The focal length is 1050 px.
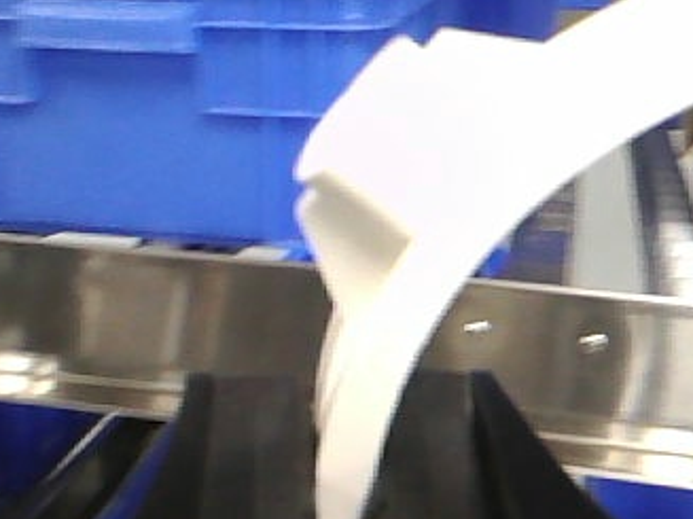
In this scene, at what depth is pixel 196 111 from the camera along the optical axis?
1.911ft

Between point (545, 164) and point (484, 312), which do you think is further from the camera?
point (484, 312)

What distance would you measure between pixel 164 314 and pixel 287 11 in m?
0.172

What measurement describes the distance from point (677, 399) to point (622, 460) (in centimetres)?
4.1

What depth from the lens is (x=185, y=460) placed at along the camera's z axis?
3.89 inches

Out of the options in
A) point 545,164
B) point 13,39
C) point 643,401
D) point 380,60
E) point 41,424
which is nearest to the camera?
point 545,164

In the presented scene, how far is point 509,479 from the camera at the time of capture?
93mm

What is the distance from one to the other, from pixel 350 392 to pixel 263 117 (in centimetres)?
48.4

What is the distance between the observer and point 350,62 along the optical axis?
55.5 cm

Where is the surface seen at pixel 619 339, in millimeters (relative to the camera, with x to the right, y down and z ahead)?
(133, 39, 515)

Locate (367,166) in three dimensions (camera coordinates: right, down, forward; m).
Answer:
(0.002, -0.010, 0.111)

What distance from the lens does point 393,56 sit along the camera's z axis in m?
0.127

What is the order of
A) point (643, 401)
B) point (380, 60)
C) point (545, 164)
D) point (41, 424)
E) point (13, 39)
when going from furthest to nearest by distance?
point (41, 424)
point (13, 39)
point (643, 401)
point (380, 60)
point (545, 164)

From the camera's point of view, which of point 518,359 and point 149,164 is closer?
point 518,359

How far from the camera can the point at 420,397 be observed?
0.111 metres

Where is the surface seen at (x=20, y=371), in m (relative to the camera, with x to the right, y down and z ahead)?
(-0.180, 0.061, 0.581)

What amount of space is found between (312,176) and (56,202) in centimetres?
53.9

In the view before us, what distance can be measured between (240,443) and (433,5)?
62.8 centimetres

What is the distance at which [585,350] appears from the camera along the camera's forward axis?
523 millimetres

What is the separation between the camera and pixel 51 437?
134.7 cm

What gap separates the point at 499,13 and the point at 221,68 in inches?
19.31

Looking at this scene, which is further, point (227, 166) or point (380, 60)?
point (227, 166)

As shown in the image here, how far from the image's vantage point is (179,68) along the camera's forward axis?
57.4cm
